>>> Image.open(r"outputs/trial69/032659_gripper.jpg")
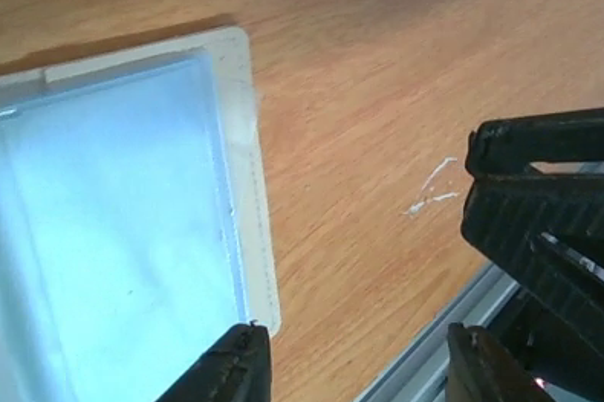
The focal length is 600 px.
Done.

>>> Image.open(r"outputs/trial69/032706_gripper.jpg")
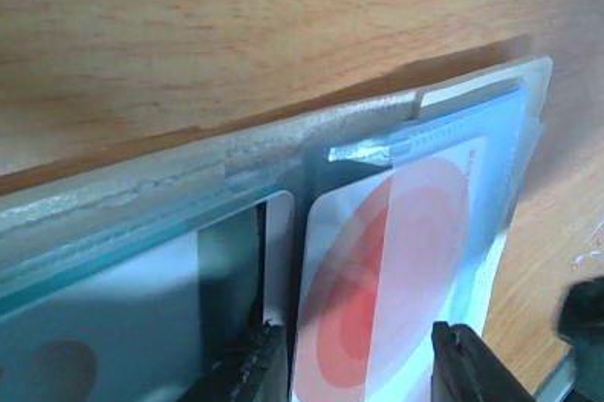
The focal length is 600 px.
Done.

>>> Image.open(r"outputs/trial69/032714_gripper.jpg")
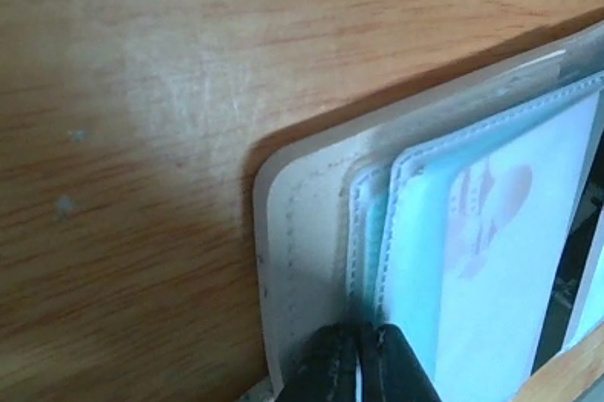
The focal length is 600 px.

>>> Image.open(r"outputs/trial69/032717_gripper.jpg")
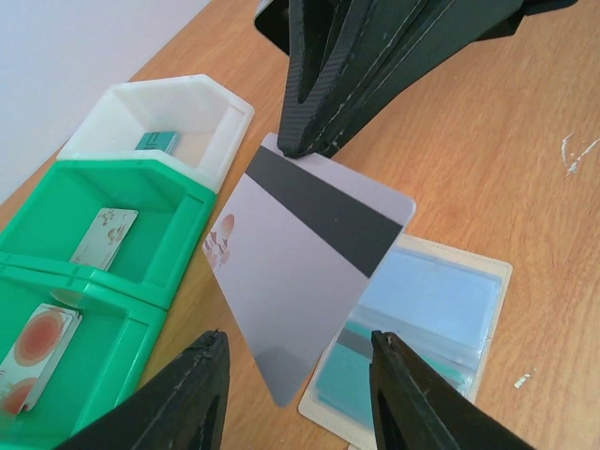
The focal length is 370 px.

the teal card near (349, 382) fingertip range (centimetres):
18.3
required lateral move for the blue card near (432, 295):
right
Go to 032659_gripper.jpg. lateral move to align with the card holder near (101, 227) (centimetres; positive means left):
6.4
